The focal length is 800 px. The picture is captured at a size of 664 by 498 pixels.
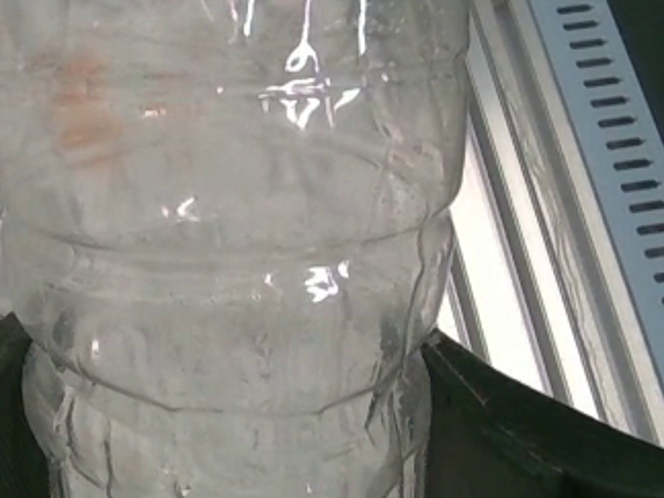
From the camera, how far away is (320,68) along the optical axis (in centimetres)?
7.9

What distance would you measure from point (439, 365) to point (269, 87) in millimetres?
53

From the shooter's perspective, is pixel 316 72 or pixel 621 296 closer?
pixel 316 72

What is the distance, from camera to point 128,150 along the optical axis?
77 millimetres

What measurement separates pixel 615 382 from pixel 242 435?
31.0 cm

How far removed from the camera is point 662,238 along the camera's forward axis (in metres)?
0.389

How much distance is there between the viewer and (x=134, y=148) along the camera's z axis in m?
0.077

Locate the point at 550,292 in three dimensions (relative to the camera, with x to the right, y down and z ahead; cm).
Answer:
(9.5, 1.9, 37.3)

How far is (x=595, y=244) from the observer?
1.258ft

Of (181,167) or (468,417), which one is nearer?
(181,167)

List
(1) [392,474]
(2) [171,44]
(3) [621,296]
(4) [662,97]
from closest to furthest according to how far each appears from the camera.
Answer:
(2) [171,44] → (1) [392,474] → (3) [621,296] → (4) [662,97]

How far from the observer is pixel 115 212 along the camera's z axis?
7.8 centimetres

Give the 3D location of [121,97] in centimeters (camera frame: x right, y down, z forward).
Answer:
(-2.1, -1.5, 7.6)

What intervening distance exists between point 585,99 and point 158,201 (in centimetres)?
36.5

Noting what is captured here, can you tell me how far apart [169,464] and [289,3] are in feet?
0.162

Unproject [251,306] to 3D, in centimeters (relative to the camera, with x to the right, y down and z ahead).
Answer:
(-0.8, 0.6, 8.1)

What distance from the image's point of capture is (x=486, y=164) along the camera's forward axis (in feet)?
1.279

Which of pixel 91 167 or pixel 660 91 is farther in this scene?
pixel 660 91

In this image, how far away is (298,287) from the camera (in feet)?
0.269

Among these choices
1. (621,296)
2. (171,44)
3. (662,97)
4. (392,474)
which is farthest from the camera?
(662,97)

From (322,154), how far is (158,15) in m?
0.021

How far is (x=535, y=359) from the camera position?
0.363 m

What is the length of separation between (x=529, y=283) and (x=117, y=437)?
1.009 feet
